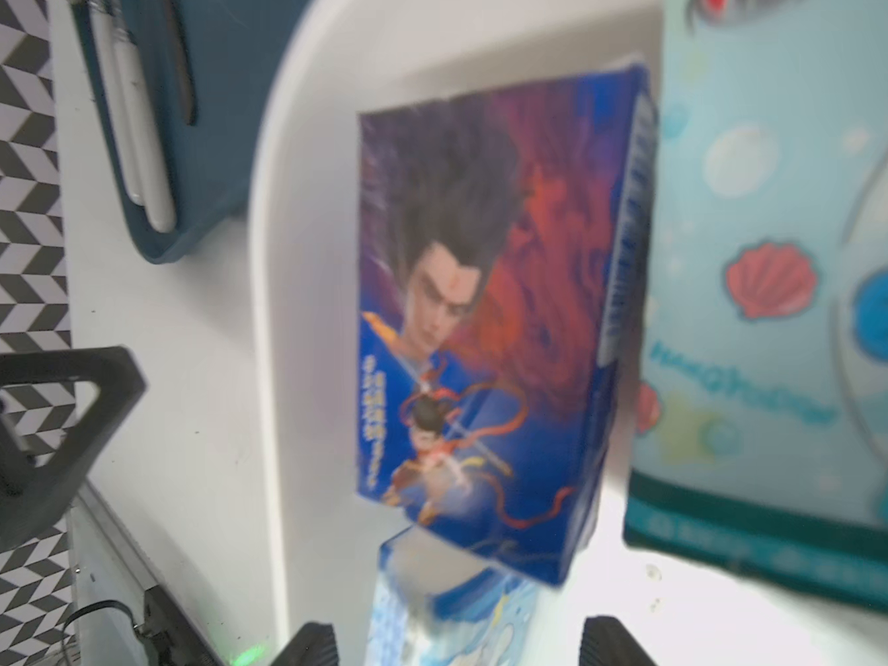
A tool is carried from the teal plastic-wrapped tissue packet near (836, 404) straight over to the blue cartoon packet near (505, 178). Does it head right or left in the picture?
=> left
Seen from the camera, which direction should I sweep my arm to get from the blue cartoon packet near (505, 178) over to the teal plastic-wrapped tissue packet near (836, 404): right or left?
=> right
